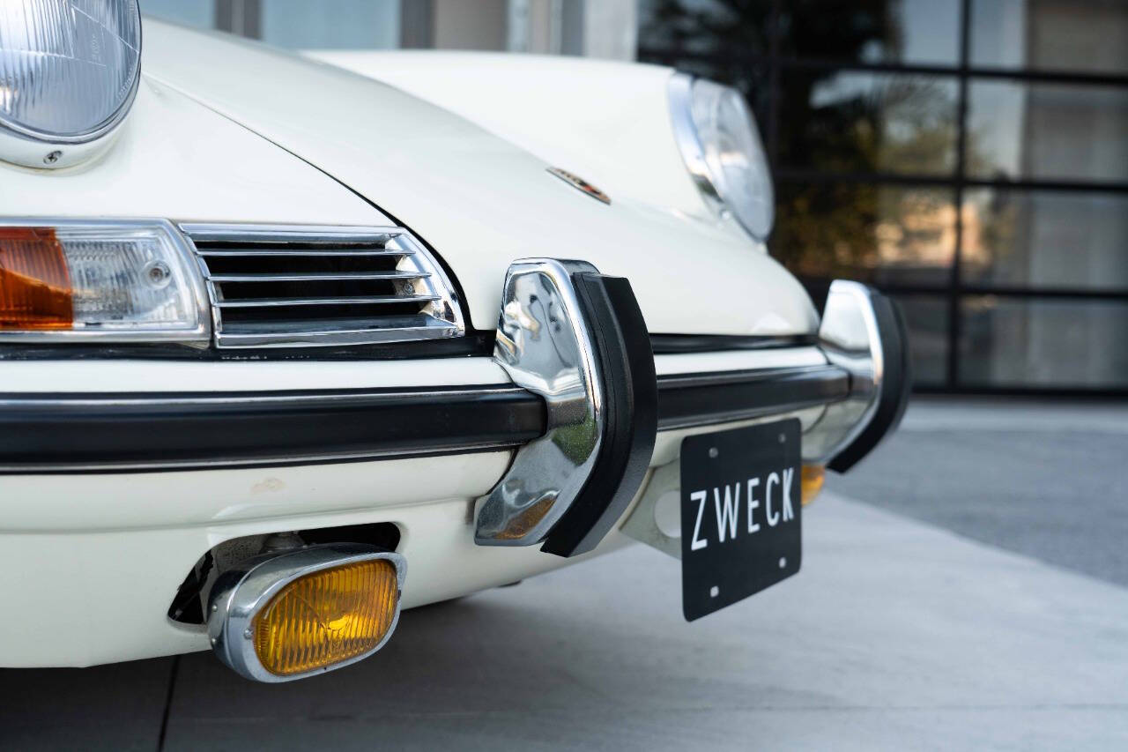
Which has the larger depth value, the black license plate or the chrome fog light ring at x=269, y=584? black license plate
Camera distance of the chrome headlight ring at x=723, y=152 in cm? Digits only. 204
How far apart, point to point, are the chrome fog light ring at x=269, y=584 and the chrome headlight ring at x=723, y=152 in cm? Digits only. 90
So is the spot at x=732, y=583 further from the camera than 300 centimetres, would you say? No.
